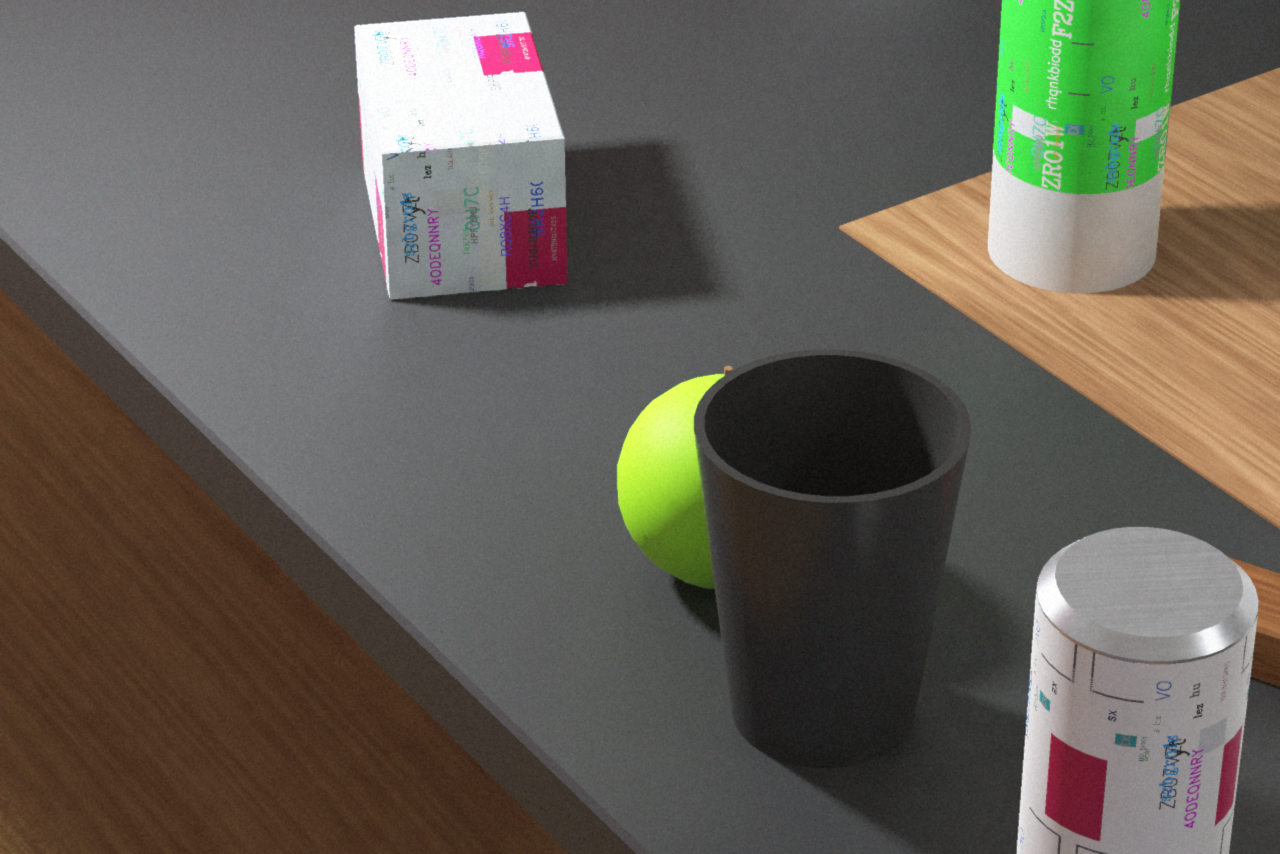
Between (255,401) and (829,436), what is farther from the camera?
(255,401)

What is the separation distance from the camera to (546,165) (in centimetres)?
114.5

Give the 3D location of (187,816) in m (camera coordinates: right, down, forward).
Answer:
(-0.257, 0.221, 1.882)

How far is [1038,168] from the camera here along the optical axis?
44.98 inches

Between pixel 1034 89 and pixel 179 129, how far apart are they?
1.122ft

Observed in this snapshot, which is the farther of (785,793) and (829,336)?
(829,336)

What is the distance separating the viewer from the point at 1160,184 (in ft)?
3.810

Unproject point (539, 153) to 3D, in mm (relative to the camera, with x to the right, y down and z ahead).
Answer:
(-35, -94, 1142)

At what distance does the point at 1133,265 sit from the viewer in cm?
116.5

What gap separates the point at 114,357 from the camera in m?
1.147

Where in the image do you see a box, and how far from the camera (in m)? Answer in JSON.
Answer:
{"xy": [461, 156], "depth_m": 1.137}

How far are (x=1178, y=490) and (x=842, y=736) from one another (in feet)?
0.597

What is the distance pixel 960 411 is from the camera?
0.920m

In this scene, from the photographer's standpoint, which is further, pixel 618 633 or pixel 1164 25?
pixel 1164 25

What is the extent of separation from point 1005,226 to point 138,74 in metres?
0.363

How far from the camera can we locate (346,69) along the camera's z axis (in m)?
1.311

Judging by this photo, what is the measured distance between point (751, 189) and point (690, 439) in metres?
0.260

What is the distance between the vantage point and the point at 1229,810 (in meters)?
0.821
